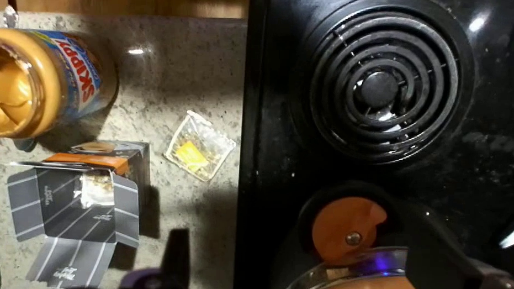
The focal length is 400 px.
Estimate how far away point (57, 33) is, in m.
0.422
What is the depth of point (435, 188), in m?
0.462
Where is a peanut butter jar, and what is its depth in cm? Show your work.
Position in the image: (59, 79)
Edge pixels: (31, 30), (31, 137)
Size in the image = 137 - 30 = 107 px
Physical size: about 9.8 cm
Depth = focal length * physical size / size in the image = 400 * 9.8 / 107 = 36.6 cm
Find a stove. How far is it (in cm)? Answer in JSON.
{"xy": [388, 94], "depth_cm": 42.5}
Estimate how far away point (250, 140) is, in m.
0.468
